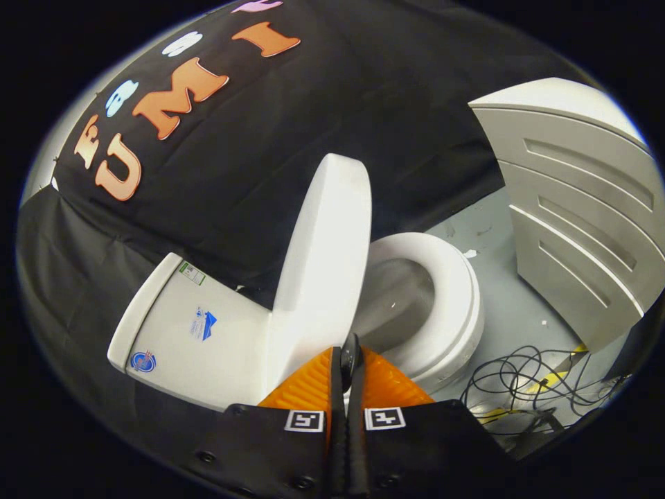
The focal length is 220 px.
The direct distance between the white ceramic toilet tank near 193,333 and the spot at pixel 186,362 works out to 9 cm.
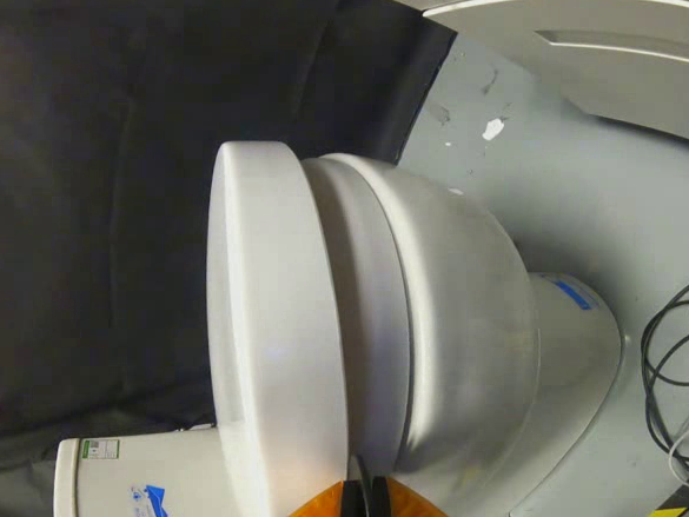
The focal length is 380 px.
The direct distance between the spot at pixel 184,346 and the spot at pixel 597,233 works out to 127 cm.
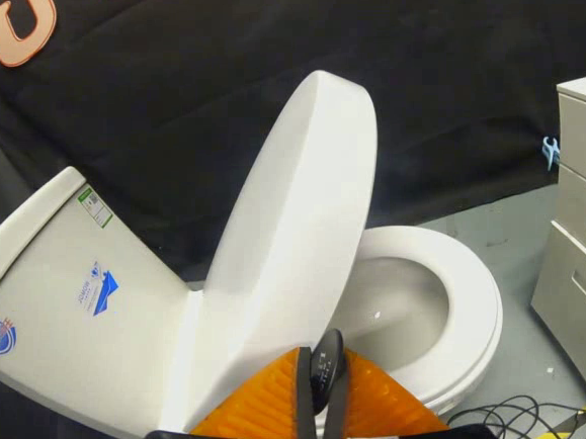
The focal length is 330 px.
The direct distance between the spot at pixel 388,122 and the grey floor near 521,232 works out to 81 cm.
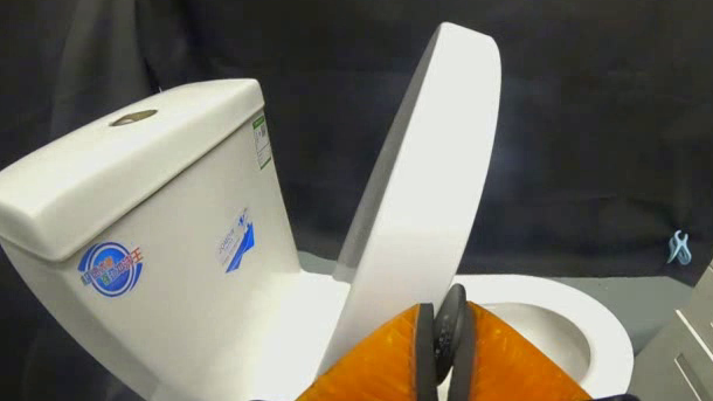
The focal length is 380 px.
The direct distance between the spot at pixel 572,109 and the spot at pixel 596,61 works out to 19 cm.
